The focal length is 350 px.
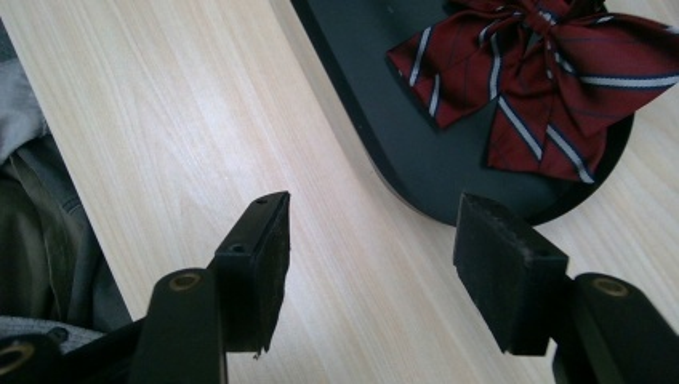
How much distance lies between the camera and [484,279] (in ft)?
0.28

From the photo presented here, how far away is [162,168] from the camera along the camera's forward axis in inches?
9.54

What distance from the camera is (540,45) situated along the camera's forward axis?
188mm

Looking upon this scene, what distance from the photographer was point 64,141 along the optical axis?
0.25 metres

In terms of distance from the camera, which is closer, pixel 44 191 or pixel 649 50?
pixel 649 50

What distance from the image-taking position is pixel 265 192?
0.23 m

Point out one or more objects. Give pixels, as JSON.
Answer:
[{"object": "bow tie", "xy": [529, 72]}, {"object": "grey sleeve", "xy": [15, 108]}]

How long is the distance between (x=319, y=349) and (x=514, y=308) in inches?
7.08

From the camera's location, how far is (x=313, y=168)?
0.23m

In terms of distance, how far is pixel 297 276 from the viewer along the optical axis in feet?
0.76

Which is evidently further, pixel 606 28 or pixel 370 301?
pixel 370 301

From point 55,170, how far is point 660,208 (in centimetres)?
49.5

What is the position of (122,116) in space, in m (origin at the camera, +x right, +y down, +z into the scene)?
(-0.154, -0.055, 0.247)

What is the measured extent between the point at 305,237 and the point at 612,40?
0.20m

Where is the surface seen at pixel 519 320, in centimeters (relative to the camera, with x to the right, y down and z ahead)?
(3.8, 2.7, 7.2)

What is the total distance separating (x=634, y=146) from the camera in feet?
0.71

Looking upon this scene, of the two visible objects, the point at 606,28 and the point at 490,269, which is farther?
the point at 606,28

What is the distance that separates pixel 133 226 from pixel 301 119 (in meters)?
0.14
